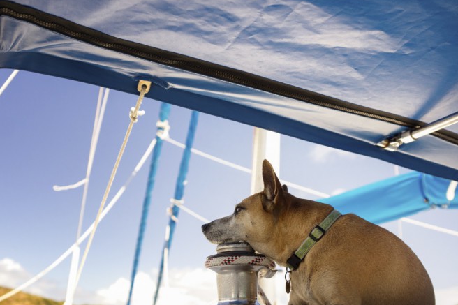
| the dog at pixel column 328, row 271 ↔ the silver winch at pixel column 236, row 283 distance (mm) | 225 |
| farther one between the dog's collar at pixel column 311, row 240 and the silver winch at pixel column 236, row 283 | dog's collar |
| the dog's collar at pixel column 311, row 240 measured length (mm) | 174 |
| the dog's collar at pixel column 311, row 240 width across (mm) | 24 |
